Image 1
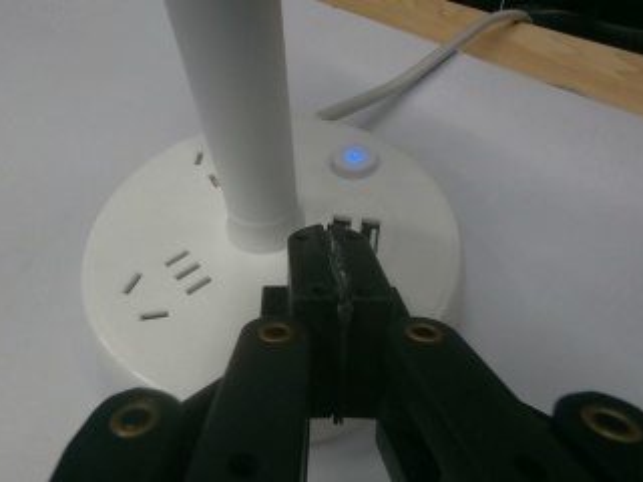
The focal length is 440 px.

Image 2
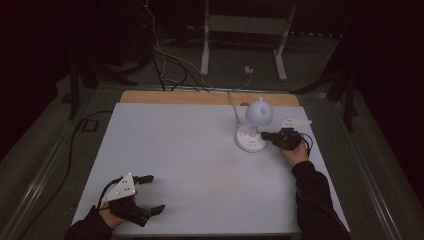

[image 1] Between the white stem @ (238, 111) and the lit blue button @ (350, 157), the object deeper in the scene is the lit blue button.
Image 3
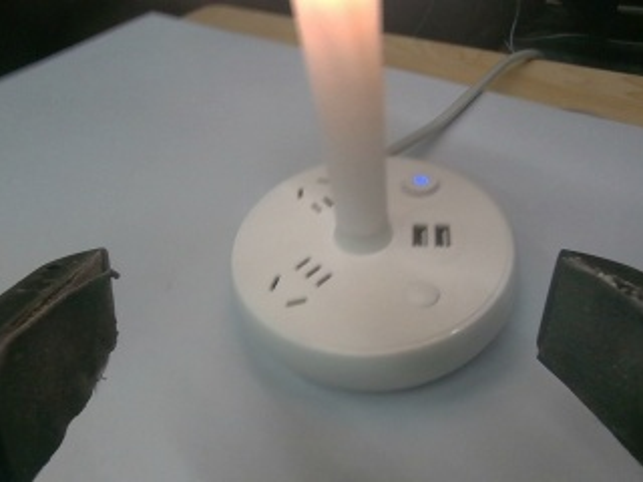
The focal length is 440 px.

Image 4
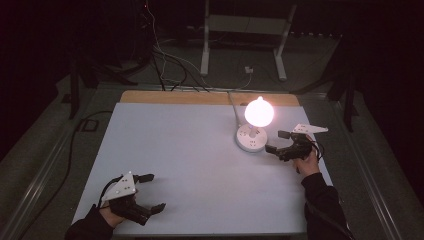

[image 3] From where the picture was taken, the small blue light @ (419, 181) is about 20.1 centimetres away.
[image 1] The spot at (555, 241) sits 16.9 centimetres from the camera.
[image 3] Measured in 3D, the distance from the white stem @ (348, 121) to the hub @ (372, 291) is 6.3 centimetres.
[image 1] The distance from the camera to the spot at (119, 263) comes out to 12.5 centimetres.
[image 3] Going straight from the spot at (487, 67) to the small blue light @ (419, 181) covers 23.0 centimetres.
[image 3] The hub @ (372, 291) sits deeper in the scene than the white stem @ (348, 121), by 2.6 centimetres.
